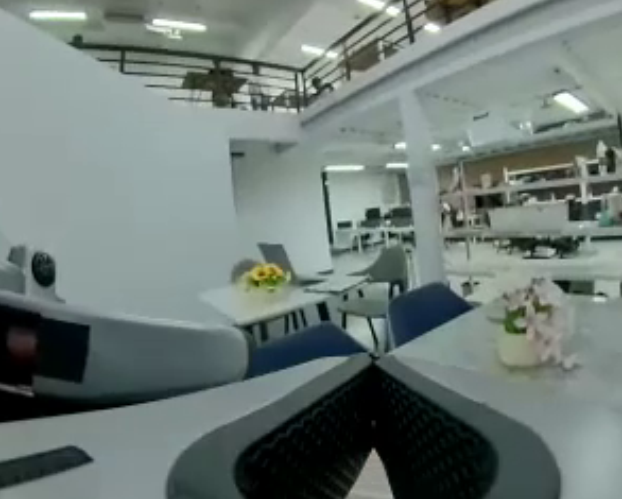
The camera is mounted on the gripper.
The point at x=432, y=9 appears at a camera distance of 269.6 centimeters.
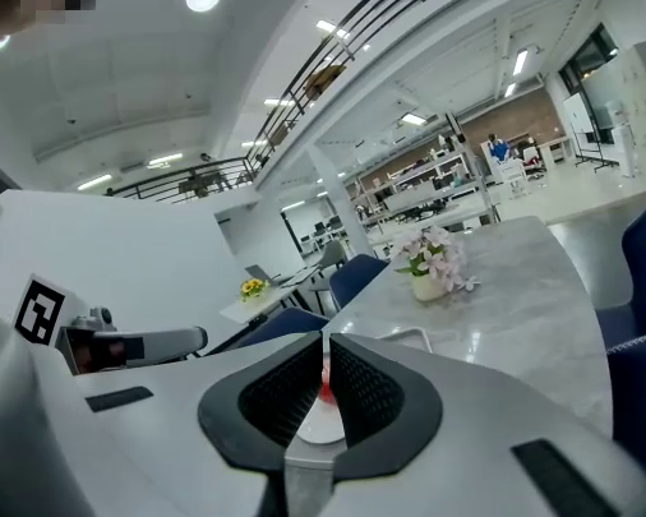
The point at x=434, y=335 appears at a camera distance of 36.5 centimeters.
